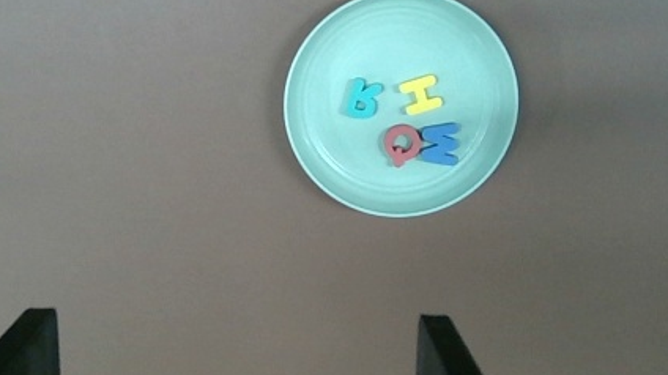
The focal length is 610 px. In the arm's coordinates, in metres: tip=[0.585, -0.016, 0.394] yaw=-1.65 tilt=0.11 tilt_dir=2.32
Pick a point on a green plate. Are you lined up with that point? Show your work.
Green plate: pixel (312, 139)
Going straight down, the gripper lands at: (297, 111)
Offset right in the picture ≈ 0.013 m
Offset up in the picture ≈ -0.028 m
Picture right, in the arm's axes = (cos(yaw), sin(yaw)) = (cos(-1.65), sin(-1.65)) = (-0.079, -0.997)
Picture up, in the arm's axes = (-sin(yaw), cos(yaw)) = (0.997, -0.079)
Move = offset right × picture right + offset up × picture up = 0.013 × (-0.079, -0.997) + (-0.028) × (0.997, -0.079) = (-0.029, -0.011) m
New position = tip + move = (0.585, -0.016) + (-0.029, -0.011) = (0.556, -0.027) m
Length of the move = √((-0.029)² + (-0.011)²) = 0.031 m
Lined up (within 0.02 m)? 0.031 ≥ 0.02, so no
